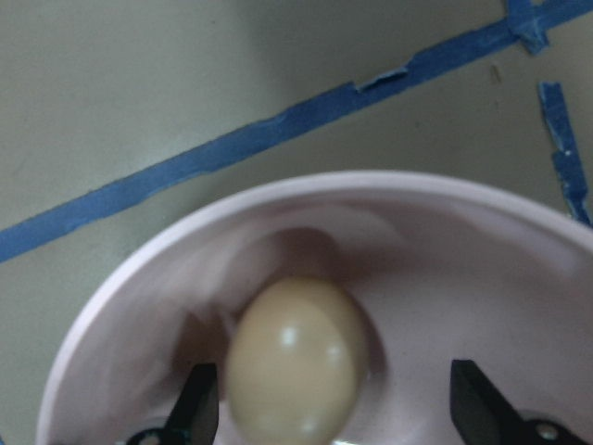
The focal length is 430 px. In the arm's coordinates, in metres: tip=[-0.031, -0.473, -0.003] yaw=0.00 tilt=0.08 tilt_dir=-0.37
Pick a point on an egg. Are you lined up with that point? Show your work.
Egg: at (292, 362)
Going straight down, the gripper lands at: (332, 378)
Error right in the image ≈ -0.016 m
Error up in the image ≈ 0.013 m
Image right, in the arm's axes = (cos(yaw), sin(yaw)) = (cos(0.00), sin(0.00)) = (1.000, 0.000)
Image up, in the arm's axes = (-sin(yaw), cos(yaw)) = (0.000, 1.000)
Move = error right * image right + error up * image up = -0.016 * (1.000, 0.000) + 0.013 * (0.000, 1.000) = (-0.016, 0.013) m
Goal = tip + move = (-0.031, -0.473) + (-0.016, 0.013) = (-0.047, -0.460) m
Length of the move = sqrt((-0.016)^2 + 0.013^2) = 0.021 m
Lined up (within 0.02 m)? 0.021 >= 0.02, so no
